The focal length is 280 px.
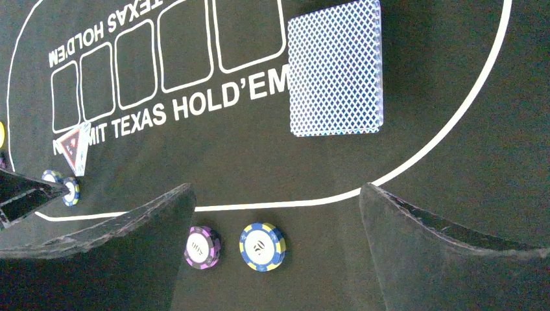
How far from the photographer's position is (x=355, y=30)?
0.191 meters

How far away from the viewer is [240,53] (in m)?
0.255

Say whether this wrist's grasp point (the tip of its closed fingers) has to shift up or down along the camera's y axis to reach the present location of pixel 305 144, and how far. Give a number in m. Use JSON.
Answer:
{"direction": "up", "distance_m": 0.027}

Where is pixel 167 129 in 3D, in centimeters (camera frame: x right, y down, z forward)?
(-11.8, -2.8, 29.7)

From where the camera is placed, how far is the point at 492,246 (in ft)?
0.219

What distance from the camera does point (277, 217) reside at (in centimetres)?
23.4

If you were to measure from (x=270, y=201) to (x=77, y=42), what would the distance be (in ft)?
1.199

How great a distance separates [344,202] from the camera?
0.208 m

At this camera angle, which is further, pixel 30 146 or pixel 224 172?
pixel 30 146

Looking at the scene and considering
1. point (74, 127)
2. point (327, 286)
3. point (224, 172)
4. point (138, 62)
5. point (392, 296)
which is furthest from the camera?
point (74, 127)

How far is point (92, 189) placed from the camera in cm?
36.0

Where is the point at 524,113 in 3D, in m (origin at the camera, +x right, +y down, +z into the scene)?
(0.144, -0.025, 0.160)

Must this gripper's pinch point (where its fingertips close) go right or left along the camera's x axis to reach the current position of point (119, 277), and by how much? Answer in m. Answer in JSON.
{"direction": "left", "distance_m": 0.045}

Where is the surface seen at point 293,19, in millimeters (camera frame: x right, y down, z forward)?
(12, -104, 212)

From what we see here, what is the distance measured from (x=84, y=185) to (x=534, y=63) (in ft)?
1.525

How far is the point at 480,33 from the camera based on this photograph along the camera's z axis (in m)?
0.171

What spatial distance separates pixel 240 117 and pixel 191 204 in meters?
0.126

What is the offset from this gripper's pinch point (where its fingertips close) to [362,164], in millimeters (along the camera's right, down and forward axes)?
(63, -12, 53)

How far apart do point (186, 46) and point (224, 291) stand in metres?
0.245

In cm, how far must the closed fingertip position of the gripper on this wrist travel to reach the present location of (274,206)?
9.0

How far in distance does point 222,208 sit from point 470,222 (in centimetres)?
19.3

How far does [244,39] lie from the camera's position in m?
0.253

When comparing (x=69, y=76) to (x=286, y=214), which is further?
(x=69, y=76)

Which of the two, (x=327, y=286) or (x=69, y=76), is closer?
(x=327, y=286)

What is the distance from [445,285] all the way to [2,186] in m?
0.413

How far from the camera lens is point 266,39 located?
0.242m

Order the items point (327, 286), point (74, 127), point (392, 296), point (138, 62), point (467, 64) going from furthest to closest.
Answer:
point (74, 127) > point (138, 62) > point (327, 286) > point (467, 64) > point (392, 296)
